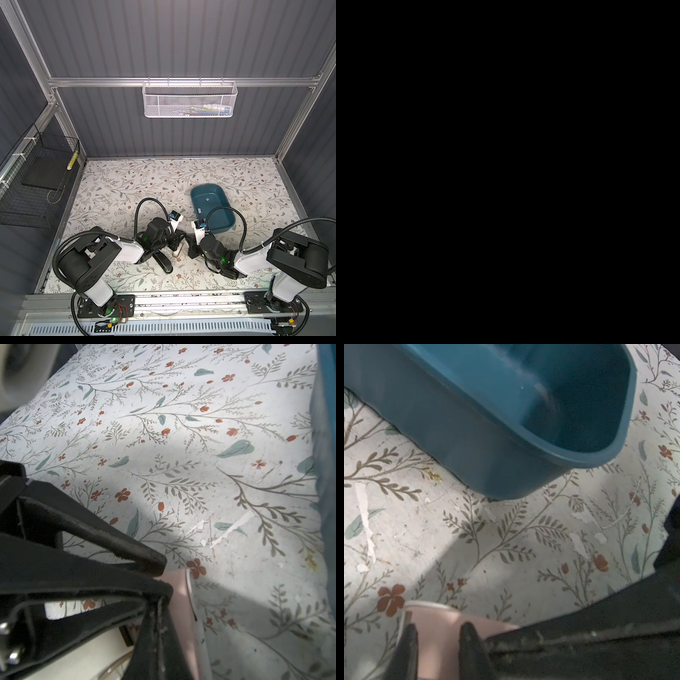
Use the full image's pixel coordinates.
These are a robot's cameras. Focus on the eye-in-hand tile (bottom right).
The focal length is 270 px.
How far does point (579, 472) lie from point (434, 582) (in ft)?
0.500

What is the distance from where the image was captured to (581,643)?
0.296 feet

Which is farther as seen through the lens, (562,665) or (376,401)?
(376,401)

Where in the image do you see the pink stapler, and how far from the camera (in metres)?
(437,654), 0.097 metres

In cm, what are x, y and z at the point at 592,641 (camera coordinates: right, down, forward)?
(2.1, 3.5, 9.0)

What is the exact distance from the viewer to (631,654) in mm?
86

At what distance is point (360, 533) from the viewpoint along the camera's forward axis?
0.123 m

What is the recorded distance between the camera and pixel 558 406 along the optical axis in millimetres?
246

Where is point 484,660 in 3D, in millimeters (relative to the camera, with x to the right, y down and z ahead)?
(-9, 39, 80)

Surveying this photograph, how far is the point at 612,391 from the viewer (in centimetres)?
20.2

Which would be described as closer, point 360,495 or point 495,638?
point 495,638

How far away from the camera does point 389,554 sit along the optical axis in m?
0.128

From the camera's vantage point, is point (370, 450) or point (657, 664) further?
point (370, 450)

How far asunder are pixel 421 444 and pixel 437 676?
108 millimetres

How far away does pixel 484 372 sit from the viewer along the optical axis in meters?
0.221

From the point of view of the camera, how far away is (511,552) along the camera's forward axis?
0.561ft

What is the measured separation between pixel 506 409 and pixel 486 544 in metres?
0.112
